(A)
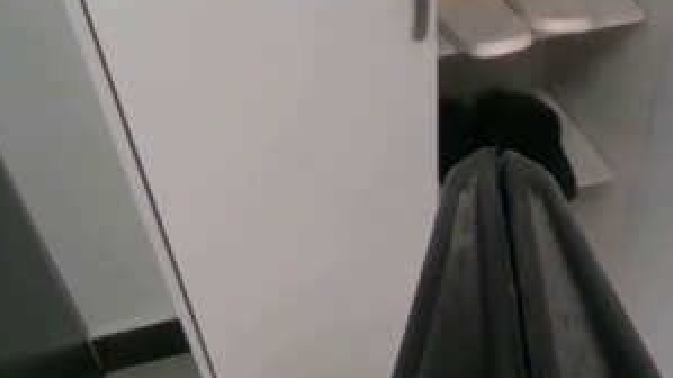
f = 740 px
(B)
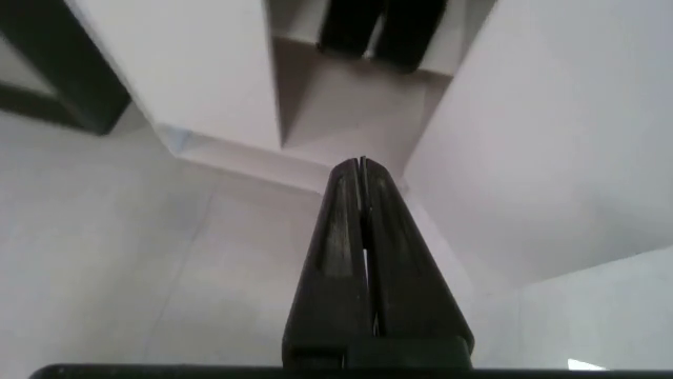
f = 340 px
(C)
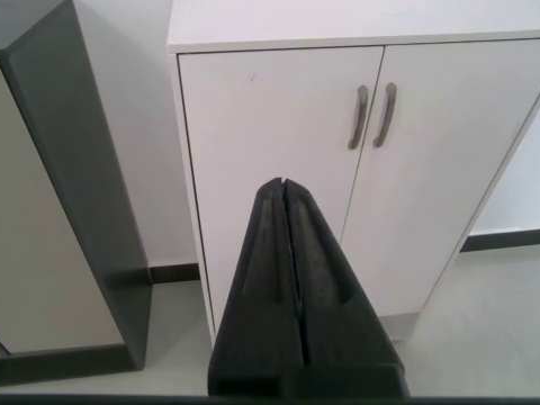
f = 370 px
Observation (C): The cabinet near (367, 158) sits 52.8 centimeters from the camera.
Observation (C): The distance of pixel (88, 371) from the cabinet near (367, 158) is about 76.1 centimeters.
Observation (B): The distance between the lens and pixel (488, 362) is 63.3 centimeters.
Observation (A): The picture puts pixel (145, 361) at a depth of 108.5 centimeters.
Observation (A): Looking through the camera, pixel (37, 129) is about 83.3 centimeters away.
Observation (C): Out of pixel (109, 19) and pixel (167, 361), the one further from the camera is pixel (167, 361).
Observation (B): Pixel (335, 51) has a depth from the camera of 52.8 centimeters.
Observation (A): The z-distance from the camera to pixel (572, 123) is 86.2 centimeters.
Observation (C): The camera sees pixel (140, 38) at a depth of 62.0 centimeters.
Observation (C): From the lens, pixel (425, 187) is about 58.4 centimeters away.
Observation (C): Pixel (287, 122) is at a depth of 46.6 centimeters.
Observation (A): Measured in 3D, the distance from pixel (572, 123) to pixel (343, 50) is 42.2 centimeters.
